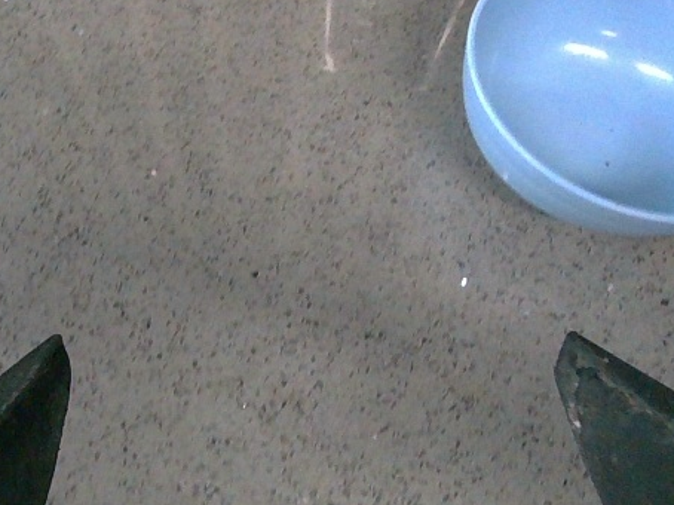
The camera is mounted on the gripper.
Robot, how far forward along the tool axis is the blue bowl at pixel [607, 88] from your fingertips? 20.5 centimeters
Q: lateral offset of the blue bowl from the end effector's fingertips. right 16.6 centimeters
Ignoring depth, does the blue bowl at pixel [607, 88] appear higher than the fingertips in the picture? yes
